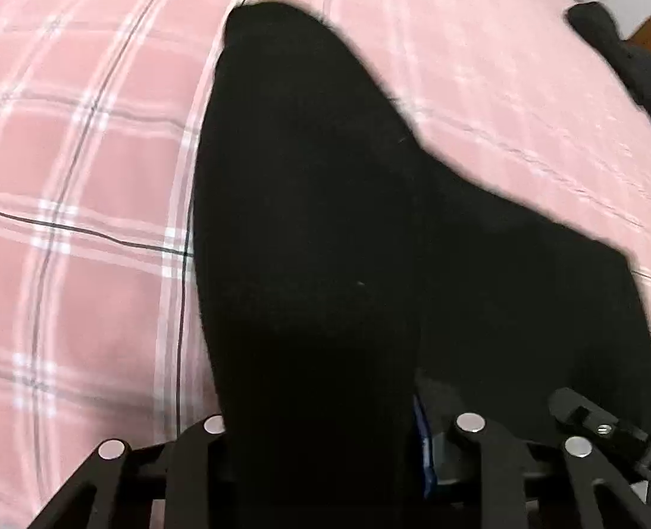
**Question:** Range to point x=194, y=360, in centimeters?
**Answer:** 17.3

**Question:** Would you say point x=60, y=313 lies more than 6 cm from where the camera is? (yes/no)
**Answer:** Yes.

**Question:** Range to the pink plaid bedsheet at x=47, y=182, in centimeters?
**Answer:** 17.2

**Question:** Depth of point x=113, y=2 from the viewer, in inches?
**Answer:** 9.2

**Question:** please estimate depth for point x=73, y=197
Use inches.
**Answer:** 7.0

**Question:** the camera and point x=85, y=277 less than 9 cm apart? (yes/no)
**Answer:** No.

